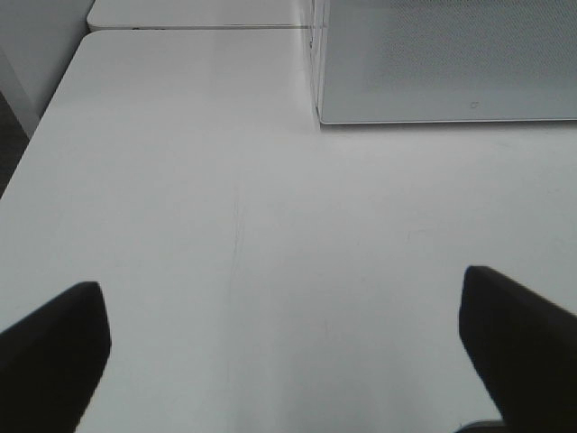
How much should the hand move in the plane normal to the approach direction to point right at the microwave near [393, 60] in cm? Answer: 11.7 right, 3.9 up
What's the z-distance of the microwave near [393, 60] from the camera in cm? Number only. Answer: 46.8
